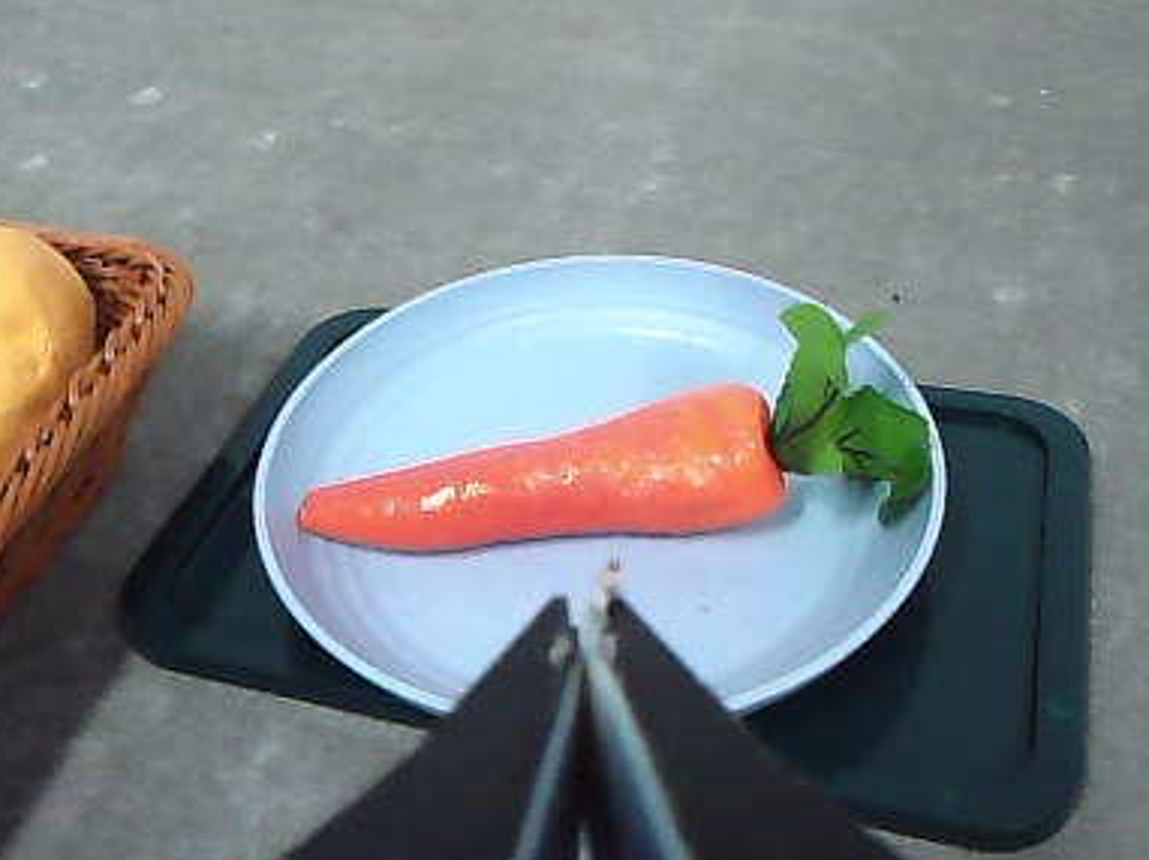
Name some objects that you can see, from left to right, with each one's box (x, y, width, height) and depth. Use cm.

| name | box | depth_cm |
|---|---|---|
| dark green tray | [120, 310, 972, 541] | 34.7 |
| light blue plate | [253, 256, 694, 457] | 37.4 |
| orange carrot | [298, 382, 487, 168] | 37.7 |

